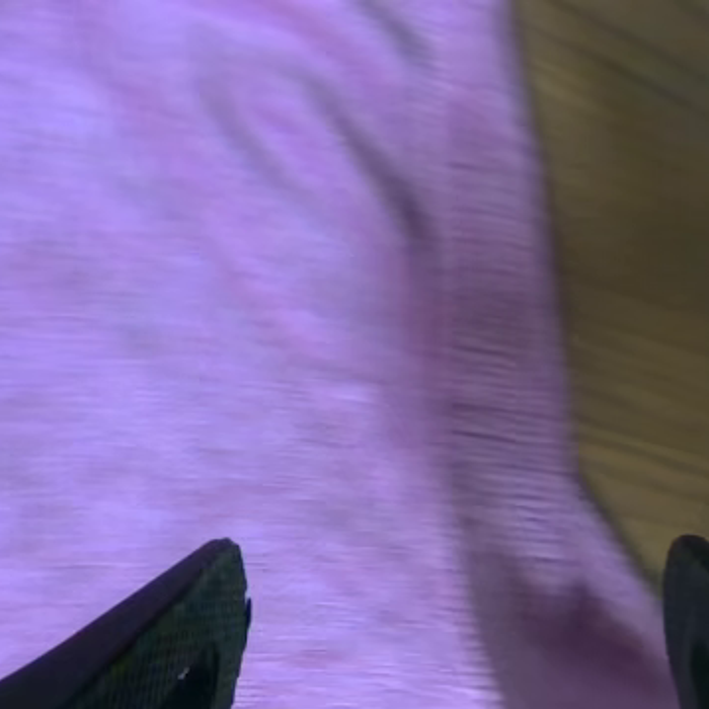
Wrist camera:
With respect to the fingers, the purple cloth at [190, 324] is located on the left.
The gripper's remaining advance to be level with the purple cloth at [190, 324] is 9 centimeters.
